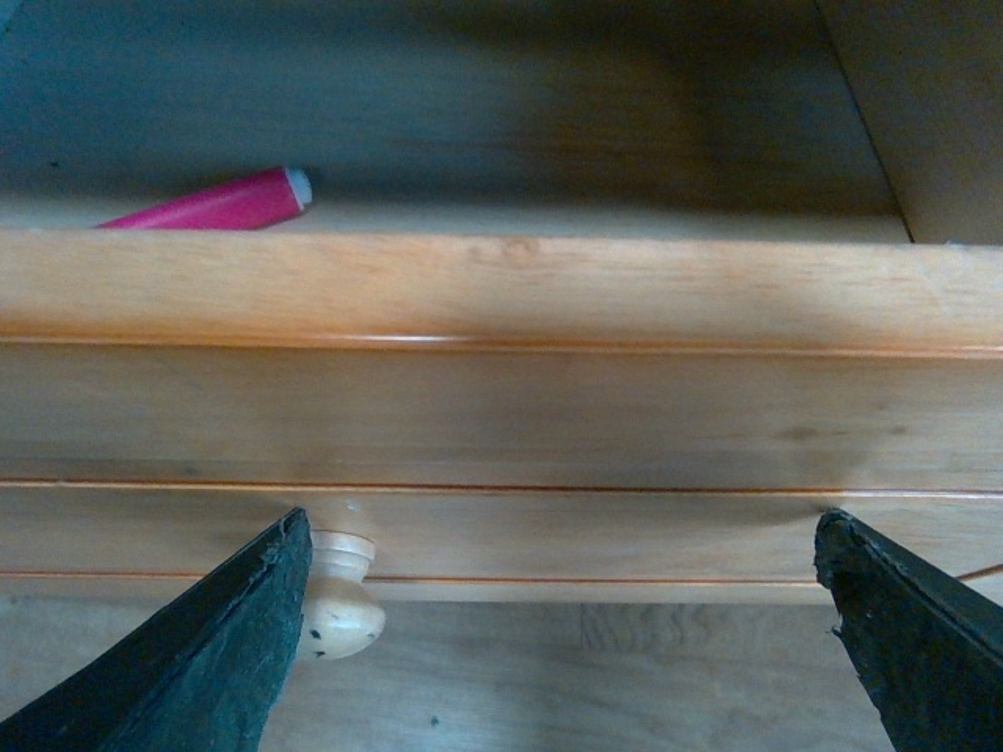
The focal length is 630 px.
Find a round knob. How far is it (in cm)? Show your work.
Location: (337, 597)
Endpoints: (339, 658), (353, 535)
Size in pixels = √((353 − 339)² + (658 − 535)²) = 124 px
True size ≈ 2.0 cm
Depth = focal length × true size ÷ size in pixels = 630 × 2.0 ÷ 124 = 10.2 cm
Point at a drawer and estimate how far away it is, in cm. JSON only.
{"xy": [503, 392], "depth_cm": 6.7}
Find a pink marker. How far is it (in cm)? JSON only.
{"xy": [213, 202], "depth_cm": 19.5}
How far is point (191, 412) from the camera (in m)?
0.073
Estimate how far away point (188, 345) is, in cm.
6.2
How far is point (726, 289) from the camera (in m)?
0.061
